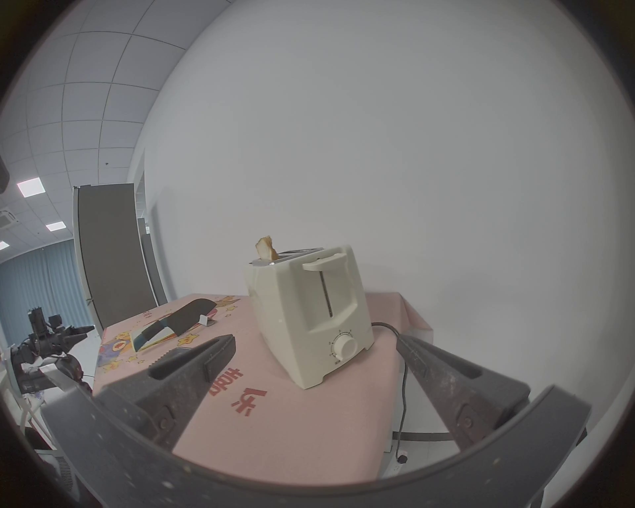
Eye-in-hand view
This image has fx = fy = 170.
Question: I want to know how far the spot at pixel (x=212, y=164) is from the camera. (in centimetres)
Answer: 65 centimetres

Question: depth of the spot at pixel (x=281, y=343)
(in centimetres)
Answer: 20 centimetres

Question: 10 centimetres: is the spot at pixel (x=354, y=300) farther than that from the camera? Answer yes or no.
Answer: Yes

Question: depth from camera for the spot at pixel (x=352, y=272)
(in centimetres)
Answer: 23 centimetres

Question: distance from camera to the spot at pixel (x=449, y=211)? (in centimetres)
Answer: 31 centimetres

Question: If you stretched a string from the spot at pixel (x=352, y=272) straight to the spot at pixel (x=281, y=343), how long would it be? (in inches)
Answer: 5 inches

